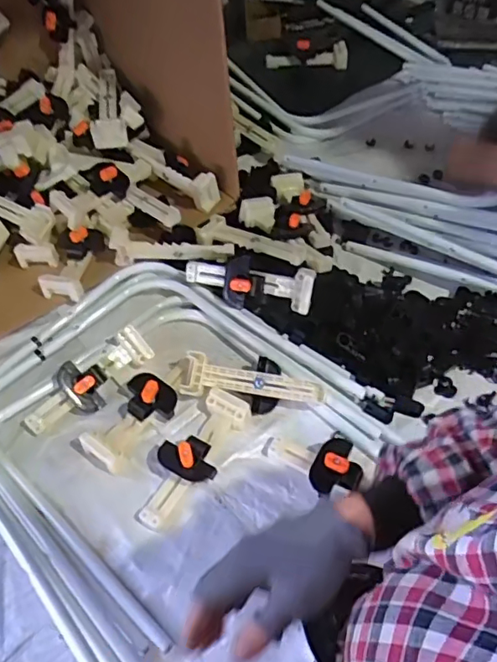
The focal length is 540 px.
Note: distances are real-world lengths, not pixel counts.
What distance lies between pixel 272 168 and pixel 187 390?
518mm

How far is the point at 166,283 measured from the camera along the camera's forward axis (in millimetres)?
885

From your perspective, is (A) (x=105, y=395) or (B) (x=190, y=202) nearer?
(A) (x=105, y=395)

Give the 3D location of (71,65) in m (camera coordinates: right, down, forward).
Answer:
(-0.336, -0.503, 1.047)

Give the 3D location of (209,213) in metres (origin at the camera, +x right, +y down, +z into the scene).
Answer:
(-0.072, -0.216, 1.004)

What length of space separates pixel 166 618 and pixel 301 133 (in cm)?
96.9

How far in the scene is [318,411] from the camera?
2.460 ft

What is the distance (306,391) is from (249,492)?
0.507 ft

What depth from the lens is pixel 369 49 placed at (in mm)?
1368

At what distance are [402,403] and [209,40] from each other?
572 millimetres

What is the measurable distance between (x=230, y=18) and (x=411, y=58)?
449 mm

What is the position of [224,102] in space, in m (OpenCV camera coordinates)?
(-0.038, -0.357, 0.861)

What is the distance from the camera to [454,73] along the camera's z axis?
1.25 metres

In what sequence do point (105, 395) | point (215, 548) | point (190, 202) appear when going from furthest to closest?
point (190, 202)
point (105, 395)
point (215, 548)

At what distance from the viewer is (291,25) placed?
145.9 centimetres

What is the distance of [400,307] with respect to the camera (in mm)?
835

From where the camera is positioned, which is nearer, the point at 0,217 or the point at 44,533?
the point at 44,533

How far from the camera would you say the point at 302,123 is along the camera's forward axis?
3.861ft

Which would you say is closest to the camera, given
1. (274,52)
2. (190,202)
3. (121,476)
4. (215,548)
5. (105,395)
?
(215,548)

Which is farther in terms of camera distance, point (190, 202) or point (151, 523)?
point (190, 202)

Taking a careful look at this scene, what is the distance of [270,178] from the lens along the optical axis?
1.06m

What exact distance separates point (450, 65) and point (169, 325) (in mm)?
916

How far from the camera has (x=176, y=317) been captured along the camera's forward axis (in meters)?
0.88
